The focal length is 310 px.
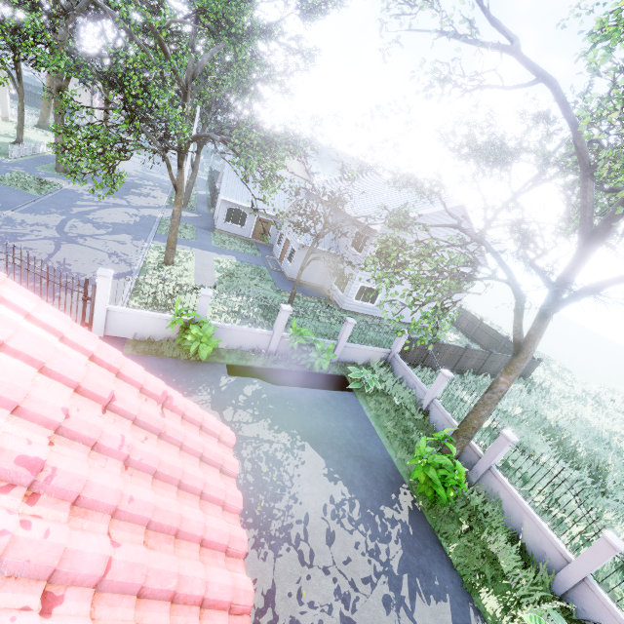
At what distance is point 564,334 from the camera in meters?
48.7

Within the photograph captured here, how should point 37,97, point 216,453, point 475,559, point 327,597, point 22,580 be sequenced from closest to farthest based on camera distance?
point 22,580, point 216,453, point 327,597, point 475,559, point 37,97

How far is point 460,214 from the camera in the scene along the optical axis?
20.6 m

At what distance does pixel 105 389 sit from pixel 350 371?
501 inches

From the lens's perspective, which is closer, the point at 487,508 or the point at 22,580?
the point at 22,580

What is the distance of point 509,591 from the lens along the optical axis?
27.4ft

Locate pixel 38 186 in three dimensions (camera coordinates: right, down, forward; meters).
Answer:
(-19.39, -8.88, 22.12)

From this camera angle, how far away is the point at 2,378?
270 centimetres

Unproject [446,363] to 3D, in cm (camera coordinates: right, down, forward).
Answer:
(796, 304, 1853)

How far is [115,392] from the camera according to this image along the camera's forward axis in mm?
3746

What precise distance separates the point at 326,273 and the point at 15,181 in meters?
22.4

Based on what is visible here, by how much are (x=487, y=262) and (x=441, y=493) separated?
18982 mm

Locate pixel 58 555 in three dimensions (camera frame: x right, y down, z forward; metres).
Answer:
(-1.85, 1.78, 2.28)

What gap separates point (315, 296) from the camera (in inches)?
882

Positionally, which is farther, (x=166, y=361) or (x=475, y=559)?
(x=166, y=361)

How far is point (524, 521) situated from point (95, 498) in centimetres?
1217

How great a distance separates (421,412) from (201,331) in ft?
32.2

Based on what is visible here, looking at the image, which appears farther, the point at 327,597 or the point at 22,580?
the point at 327,597

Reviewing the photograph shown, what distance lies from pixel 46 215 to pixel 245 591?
23167 mm

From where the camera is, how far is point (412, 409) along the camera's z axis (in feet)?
46.1

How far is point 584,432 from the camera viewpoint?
17781 mm

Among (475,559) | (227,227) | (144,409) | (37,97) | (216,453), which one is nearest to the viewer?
(144,409)

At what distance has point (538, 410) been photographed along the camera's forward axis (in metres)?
19.2
